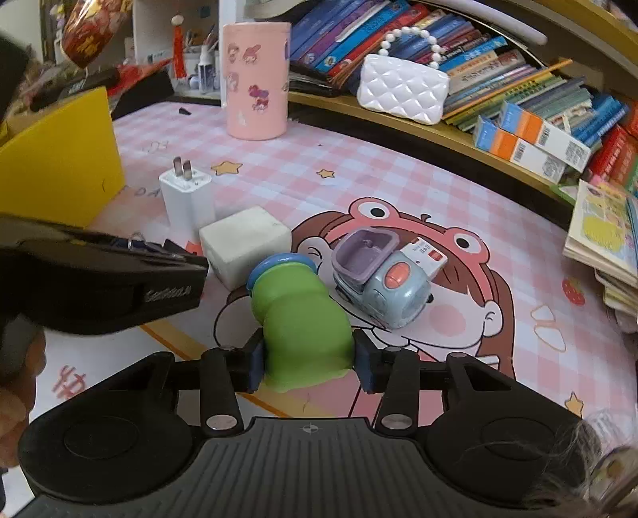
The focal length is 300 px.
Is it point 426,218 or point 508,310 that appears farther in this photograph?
point 426,218

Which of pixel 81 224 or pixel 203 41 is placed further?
pixel 203 41

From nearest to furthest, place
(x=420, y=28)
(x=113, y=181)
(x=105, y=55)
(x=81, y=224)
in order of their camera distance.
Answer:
1. (x=81, y=224)
2. (x=113, y=181)
3. (x=420, y=28)
4. (x=105, y=55)

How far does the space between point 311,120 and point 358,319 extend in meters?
0.373

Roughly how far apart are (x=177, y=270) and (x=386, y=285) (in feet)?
0.344

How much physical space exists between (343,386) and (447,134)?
37.3 centimetres

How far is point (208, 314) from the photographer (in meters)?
0.183

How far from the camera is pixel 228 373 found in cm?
8.0

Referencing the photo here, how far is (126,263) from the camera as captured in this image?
91 millimetres

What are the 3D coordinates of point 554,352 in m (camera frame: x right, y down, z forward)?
(0.199, 0.071, 0.173)

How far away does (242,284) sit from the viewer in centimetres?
19.8

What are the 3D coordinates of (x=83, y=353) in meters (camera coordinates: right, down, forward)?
(-0.149, 0.058, 0.149)

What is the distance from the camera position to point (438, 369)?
0.274ft

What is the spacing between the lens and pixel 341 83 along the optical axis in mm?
424

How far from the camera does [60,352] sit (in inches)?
5.68

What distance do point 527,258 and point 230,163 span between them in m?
0.345

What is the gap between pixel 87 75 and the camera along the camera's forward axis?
1.473 feet

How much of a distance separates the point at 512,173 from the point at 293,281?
37.2 cm

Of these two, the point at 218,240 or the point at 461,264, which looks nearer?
the point at 218,240

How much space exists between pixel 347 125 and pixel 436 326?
1.167 feet

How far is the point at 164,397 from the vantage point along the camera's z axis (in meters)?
0.064

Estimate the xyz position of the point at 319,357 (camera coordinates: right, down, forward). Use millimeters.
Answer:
(4, 37, 117)

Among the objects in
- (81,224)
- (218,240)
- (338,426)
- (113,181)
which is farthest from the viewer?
(113,181)
